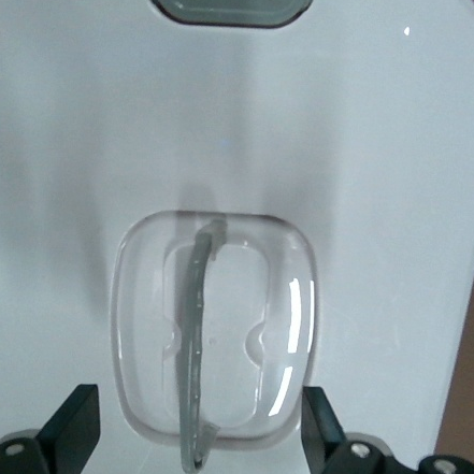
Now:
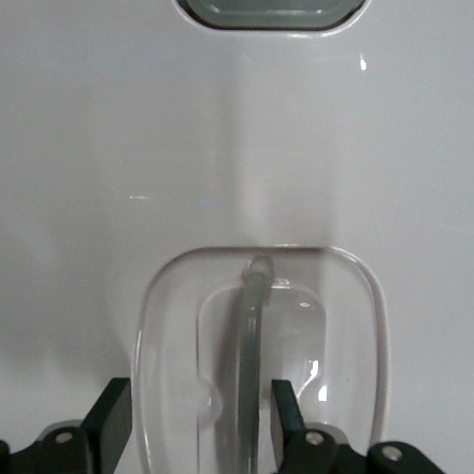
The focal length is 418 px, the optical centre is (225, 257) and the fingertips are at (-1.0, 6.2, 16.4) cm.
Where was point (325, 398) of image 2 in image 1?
[268, 340]
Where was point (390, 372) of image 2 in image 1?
[322, 321]
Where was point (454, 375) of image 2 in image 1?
[373, 326]
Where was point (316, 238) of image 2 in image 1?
[262, 207]
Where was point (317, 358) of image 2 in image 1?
[262, 306]
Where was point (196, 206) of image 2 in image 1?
[164, 177]
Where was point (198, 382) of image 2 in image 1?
[163, 320]
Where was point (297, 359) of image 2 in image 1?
[244, 305]
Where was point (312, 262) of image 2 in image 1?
[258, 227]
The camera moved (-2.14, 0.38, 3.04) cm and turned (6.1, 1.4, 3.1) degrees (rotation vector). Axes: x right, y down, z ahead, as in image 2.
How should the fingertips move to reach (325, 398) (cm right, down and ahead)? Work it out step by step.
In image 1: (268, 340)
Lens distortion: small
Without the rotation = (268, 340) rotated by (-6.1, -1.4, -3.1) degrees = (264, 385)
Parallax in x = 264 - 325 = -61 px
Pixels from centre = 264 - 225 = 39 px
Depth = (focal length * move right - pixels from centre * move ahead) / parallax = (418 * (-2.14) - 39 * 3.04) / (-61) = (-894.52 - 118.56) / (-61) = -1013.08 / (-61) = 16.6 cm
Right of the camera = (x - centre x) * depth / focal length = (325 - 225) * 16.6 / 418 = 4.0 cm
Down from the camera = (y - centre y) * depth / focal length = (398 - 257) * 16.6 / 418 = 5.6 cm
From the fingertips = (right, down, depth) - fingertips = (4.0, 5.6, 16.6) - (-1.0, 6.2, 16.4) = (5.0, -0.6, 0.2) cm
Would the fingertips close on that exact spot? no
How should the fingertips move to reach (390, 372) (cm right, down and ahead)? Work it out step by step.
In image 1: (322, 321)
Lens distortion: small
Without the rotation = (322, 321) rotated by (-6.1, -1.4, -3.1) degrees = (318, 362)
Parallax in x = 318 - 390 = -72 px
Pixels from centre = 318 - 225 = 93 px
Depth = (focal length * move right - pixels from centre * move ahead) / parallax = (418 * (-2.14) - 93 * 3.04) / (-72) = (-894.52 - 282.72) / (-72) = -1177.24 / (-72) = 16.4 cm
Right of the camera = (x - centre x) * depth / focal length = (390 - 225) * 16.4 / 418 = 6.5 cm
Down from the camera = (y - centre y) * depth / focal length = (372 - 257) * 16.4 / 418 = 4.5 cm
From the fingertips = (right, down, depth) - fingertips = (6.5, 4.5, 16.4) - (-1.0, 6.2, 16.4) = (7.5, -1.7, 0.0) cm
Would the fingertips close on that exact spot? no
